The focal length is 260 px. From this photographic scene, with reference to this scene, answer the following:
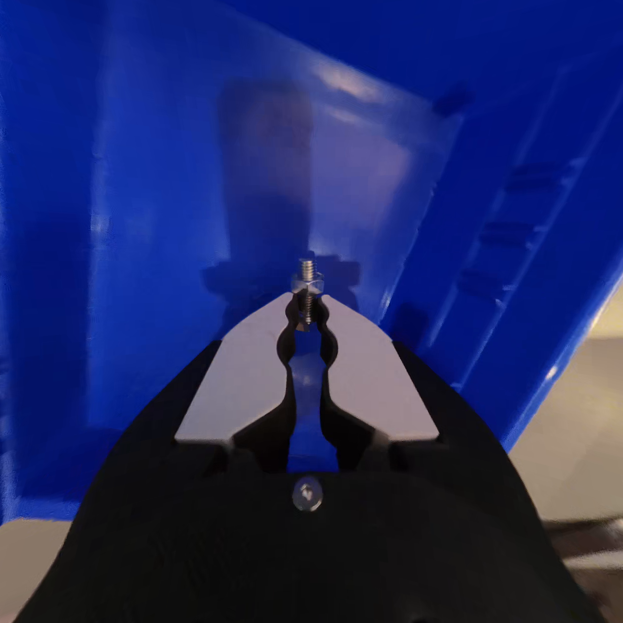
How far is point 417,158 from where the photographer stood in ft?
0.50

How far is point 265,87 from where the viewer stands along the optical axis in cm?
13.4

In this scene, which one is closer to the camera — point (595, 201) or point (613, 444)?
point (595, 201)

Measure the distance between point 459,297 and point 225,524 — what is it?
0.407 feet

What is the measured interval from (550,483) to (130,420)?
41.3 cm

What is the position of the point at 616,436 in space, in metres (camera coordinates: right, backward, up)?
(0.364, -0.311, -0.149)

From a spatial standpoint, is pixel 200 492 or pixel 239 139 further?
pixel 239 139

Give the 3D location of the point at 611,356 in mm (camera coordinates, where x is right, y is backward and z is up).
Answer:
(258, -225, -38)

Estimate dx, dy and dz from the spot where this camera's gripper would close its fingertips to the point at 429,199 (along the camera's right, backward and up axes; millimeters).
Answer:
(74, -15, 63)

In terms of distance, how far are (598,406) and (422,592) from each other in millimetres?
329

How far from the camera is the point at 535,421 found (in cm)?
24.3

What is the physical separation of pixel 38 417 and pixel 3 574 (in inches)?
9.19

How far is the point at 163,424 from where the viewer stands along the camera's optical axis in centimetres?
6.7

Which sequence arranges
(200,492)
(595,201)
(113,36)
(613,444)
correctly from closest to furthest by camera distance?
(200,492), (595,201), (113,36), (613,444)

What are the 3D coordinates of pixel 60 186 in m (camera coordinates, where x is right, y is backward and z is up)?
(-0.116, -0.121, 0.058)

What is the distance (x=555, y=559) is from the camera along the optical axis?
4.5 cm

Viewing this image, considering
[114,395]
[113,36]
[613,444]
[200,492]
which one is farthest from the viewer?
[613,444]

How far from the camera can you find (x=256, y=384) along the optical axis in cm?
7.9

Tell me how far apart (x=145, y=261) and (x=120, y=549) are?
14.8 cm

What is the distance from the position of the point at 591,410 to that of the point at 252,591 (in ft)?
1.13

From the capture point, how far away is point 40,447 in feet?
0.49

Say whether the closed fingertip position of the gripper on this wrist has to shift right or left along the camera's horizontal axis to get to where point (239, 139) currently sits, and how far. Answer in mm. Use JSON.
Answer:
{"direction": "left", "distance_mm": 37}

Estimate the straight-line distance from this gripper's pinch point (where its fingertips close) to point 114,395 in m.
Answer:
0.15

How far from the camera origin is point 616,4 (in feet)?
0.26

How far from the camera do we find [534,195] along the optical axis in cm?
9.9

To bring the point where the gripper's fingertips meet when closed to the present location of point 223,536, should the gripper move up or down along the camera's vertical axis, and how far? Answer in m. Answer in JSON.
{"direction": "down", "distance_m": 0.045}

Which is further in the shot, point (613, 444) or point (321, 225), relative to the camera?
point (613, 444)
